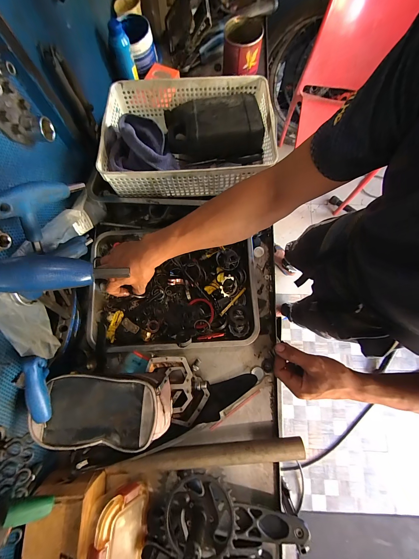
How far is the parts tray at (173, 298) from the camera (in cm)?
51.0
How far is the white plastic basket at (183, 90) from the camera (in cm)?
48.3
